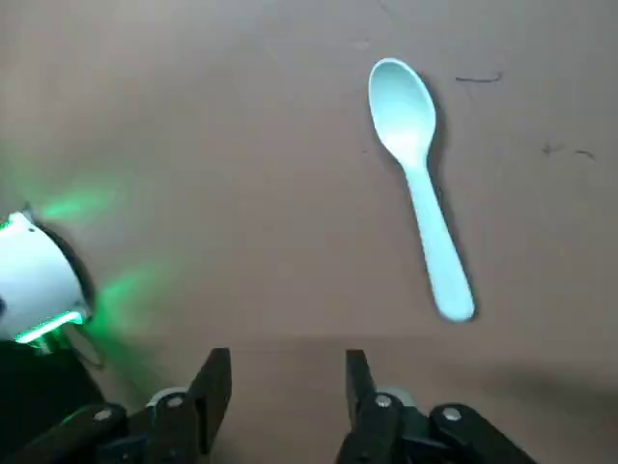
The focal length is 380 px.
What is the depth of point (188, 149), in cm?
31.0
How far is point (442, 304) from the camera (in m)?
0.237
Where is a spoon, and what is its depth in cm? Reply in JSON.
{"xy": [422, 187], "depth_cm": 21.3}
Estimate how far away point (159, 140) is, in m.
0.325
